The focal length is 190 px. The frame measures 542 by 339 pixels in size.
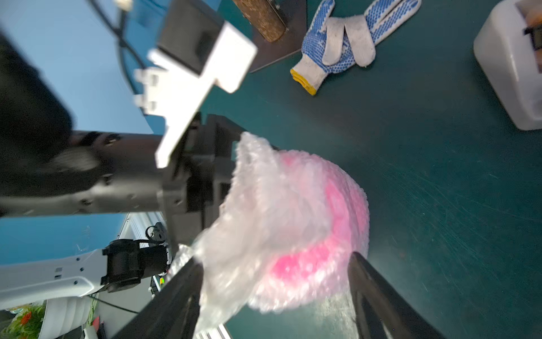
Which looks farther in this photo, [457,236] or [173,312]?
[457,236]

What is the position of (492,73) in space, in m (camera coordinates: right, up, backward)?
(0.235, 0.087, -0.199)

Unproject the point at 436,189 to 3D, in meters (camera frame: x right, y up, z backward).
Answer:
(0.195, -0.030, -0.221)

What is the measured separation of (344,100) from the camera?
0.305 m

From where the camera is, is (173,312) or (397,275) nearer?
(173,312)

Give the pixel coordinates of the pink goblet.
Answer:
(340,205)

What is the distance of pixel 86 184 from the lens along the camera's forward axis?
0.126 meters

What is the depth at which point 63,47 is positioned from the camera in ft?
1.470

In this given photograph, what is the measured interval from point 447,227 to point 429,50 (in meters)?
0.212

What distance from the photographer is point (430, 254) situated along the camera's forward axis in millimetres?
214

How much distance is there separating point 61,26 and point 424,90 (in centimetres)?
74.0

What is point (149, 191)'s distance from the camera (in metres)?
0.134

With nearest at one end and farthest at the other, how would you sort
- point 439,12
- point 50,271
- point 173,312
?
point 173,312 < point 439,12 < point 50,271

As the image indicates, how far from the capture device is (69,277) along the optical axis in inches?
12.90

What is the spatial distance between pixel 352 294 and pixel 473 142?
0.236 meters

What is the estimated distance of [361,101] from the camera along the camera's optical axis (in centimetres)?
29.0

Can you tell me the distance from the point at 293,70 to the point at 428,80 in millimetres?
209

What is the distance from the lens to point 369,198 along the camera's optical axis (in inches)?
10.19
